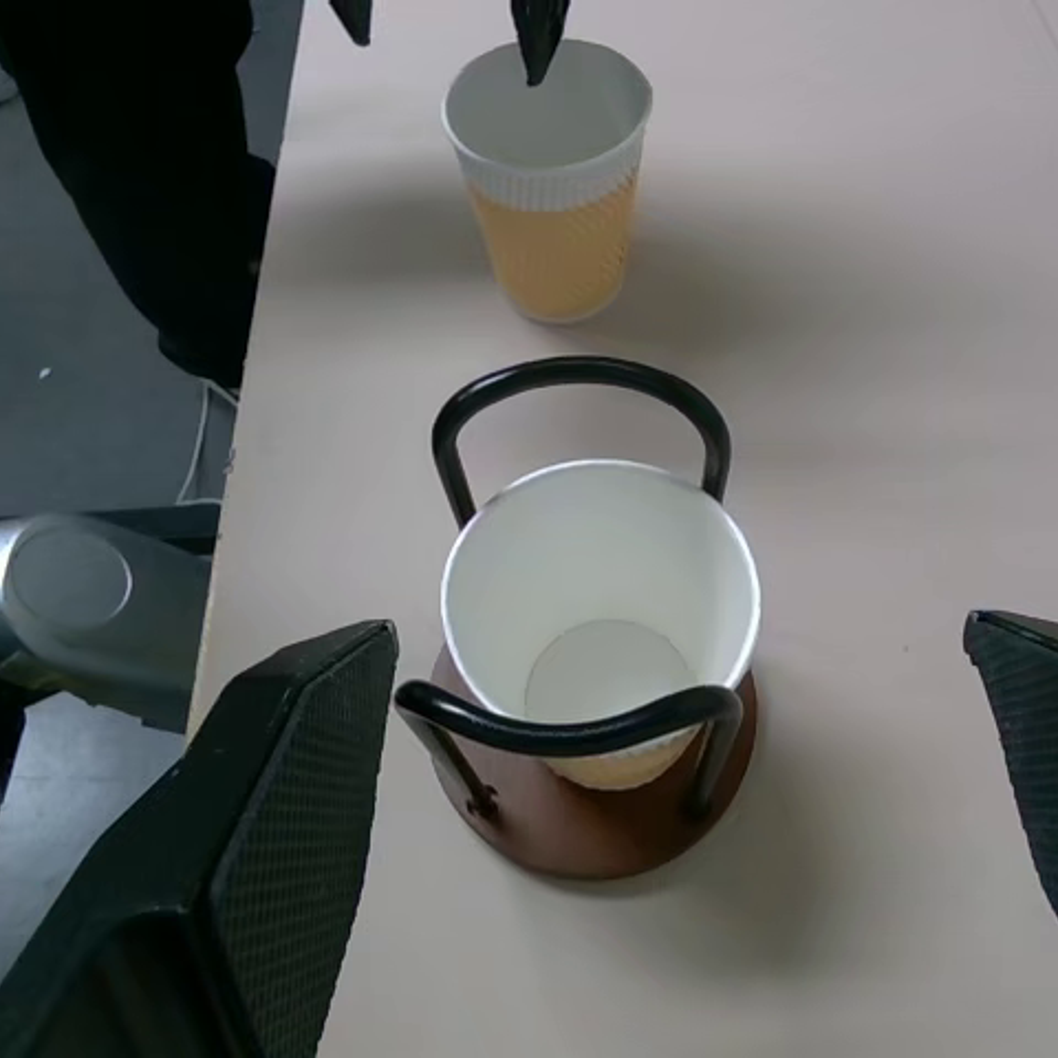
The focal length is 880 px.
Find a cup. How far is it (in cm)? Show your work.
Position in the image: (578, 133)
Edge pixels: (460, 165), (635, 192)
Apparent size = √((635 - 460)² + (192 - 165)²) = 177 px
Physical size ≈ 6.2 cm
Depth = focal length × physical size / apparent size = 880 × 6.2 / 177 = 30.8 cm
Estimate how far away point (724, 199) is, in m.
0.382
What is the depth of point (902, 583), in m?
0.292
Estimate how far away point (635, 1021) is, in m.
0.238
